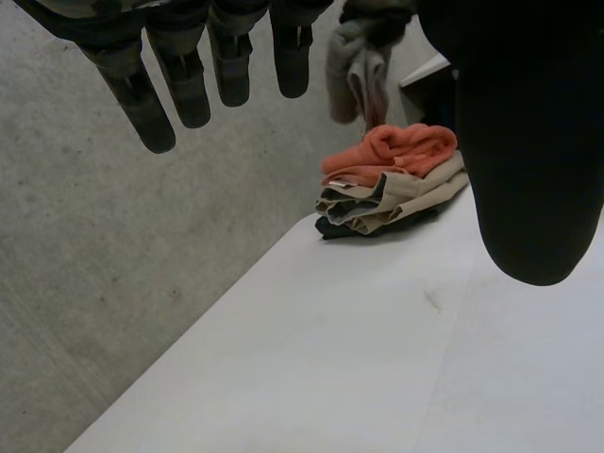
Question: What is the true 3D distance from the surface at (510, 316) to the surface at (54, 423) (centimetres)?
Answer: ~65.6 centimetres

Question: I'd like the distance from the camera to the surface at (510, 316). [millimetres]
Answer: ~360 millimetres

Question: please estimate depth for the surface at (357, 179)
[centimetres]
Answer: ~65.2 centimetres

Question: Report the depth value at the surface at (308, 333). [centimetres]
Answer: ~50.7 centimetres

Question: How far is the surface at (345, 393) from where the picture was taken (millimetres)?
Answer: ~377 millimetres

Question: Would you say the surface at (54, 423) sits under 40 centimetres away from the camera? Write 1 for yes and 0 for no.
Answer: 0

